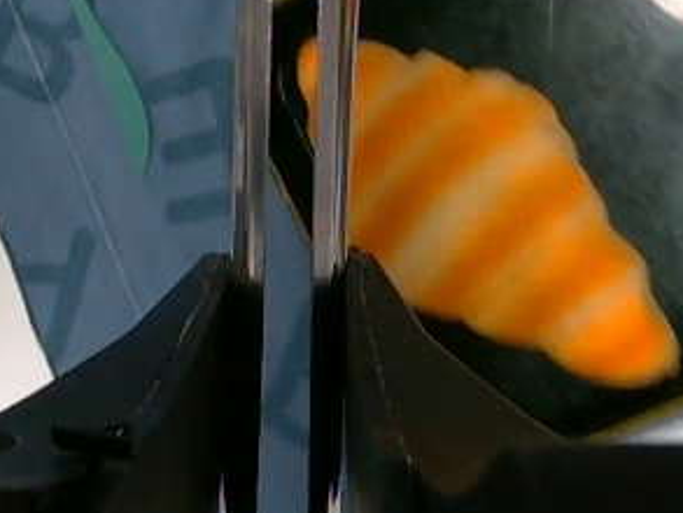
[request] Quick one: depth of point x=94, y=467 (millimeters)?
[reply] 66 millimeters.
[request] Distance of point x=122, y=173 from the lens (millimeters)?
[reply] 358 millimeters.
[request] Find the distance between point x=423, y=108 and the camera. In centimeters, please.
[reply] 28.3 centimeters.
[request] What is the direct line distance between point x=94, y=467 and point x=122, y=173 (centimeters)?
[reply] 30.3 centimeters.
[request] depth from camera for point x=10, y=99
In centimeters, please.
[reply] 37.0 centimeters.
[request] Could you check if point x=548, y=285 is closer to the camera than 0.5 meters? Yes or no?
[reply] Yes.
